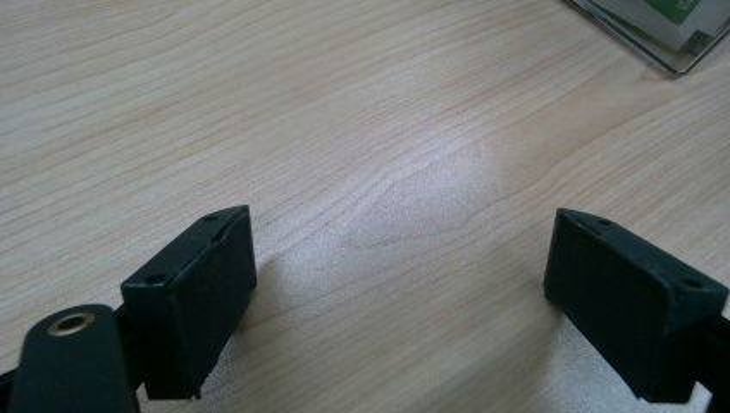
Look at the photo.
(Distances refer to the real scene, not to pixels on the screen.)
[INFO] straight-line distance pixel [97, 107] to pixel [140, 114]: 17 mm
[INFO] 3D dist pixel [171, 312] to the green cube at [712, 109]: green cube not found
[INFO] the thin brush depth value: thin brush not found
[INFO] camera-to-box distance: 142 mm
